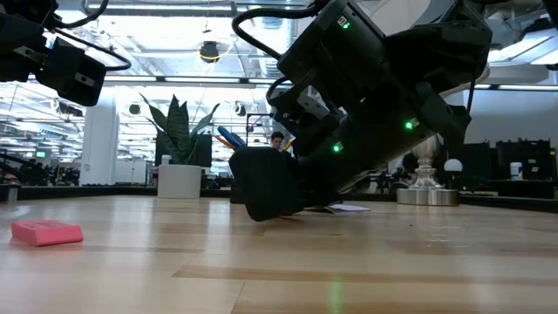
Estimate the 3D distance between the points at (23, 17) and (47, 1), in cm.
3.1
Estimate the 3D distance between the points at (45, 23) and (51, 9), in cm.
2.0
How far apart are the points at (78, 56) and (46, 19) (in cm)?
10.8
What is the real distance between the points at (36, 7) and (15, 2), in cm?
1.8
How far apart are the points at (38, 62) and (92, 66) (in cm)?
6.9
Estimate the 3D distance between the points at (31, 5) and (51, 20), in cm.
2.6
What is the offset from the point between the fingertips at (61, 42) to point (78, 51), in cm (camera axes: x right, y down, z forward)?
0.6, 0.3, 1.5
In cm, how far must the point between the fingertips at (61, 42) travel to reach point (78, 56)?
1.8
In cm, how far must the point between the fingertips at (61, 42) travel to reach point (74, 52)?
1.8
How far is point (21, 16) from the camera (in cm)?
31.8
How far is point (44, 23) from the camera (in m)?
0.34
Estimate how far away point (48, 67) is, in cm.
31.2
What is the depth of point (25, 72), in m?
0.32
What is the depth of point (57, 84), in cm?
32.1
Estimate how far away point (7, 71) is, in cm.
30.9
